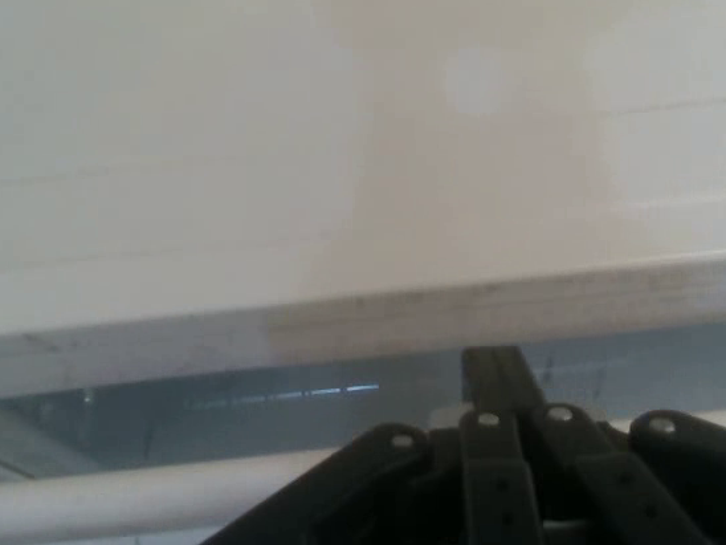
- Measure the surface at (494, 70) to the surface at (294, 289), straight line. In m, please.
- 0.100 metres
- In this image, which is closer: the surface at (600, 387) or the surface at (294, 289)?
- the surface at (294, 289)
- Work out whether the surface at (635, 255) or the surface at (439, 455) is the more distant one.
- the surface at (635, 255)
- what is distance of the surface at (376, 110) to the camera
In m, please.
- 0.261 metres
